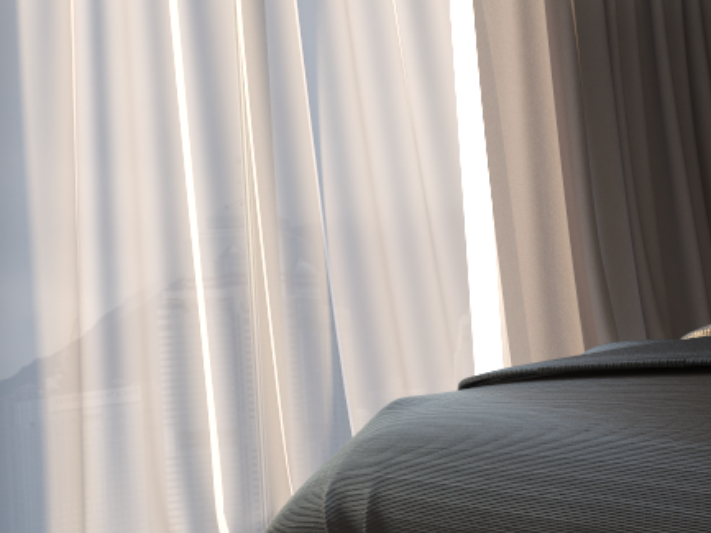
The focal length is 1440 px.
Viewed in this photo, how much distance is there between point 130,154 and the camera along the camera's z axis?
3.65 m

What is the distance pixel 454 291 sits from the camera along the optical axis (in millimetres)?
4193

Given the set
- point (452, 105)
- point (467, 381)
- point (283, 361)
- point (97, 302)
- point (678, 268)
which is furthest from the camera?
point (678, 268)

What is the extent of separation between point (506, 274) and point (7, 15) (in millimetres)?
1556

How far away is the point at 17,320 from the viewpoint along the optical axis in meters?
3.50

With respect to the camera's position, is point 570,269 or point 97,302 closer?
point 97,302

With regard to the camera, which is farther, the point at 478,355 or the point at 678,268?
the point at 678,268

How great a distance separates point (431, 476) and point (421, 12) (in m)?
2.53

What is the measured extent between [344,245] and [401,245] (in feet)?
0.58

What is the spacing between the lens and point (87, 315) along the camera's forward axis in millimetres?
3646

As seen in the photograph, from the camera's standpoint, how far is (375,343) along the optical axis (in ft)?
13.1

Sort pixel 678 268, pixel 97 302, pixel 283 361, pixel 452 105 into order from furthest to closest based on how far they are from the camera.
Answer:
pixel 678 268, pixel 452 105, pixel 283 361, pixel 97 302

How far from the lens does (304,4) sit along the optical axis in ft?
13.1

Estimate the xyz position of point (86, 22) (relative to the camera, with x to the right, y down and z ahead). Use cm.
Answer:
(-65, -60, 368)

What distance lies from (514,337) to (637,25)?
1.16 meters

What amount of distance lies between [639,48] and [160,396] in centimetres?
190

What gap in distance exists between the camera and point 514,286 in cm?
424

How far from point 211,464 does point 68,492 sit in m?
0.35

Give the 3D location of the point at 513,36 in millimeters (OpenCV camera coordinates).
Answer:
(472, -692, 4310)

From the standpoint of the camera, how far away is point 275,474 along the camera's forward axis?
376 cm

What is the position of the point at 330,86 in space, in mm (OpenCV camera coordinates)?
(-64, -495, 3992)

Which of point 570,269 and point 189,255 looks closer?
point 189,255

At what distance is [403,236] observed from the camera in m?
4.08
